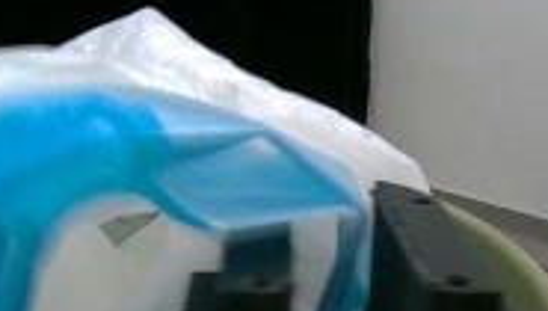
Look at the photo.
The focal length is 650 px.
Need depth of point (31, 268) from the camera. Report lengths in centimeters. Looks like 9.2 cm.
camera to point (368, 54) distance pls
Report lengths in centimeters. Roughly 199.9 cm from the viewpoint.
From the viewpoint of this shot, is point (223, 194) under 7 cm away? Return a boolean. False
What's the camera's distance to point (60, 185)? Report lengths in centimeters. Somewhere near 9.7 cm.
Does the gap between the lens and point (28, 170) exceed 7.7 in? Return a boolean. False
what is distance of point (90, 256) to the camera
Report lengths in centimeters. I'd say 9.5 cm.
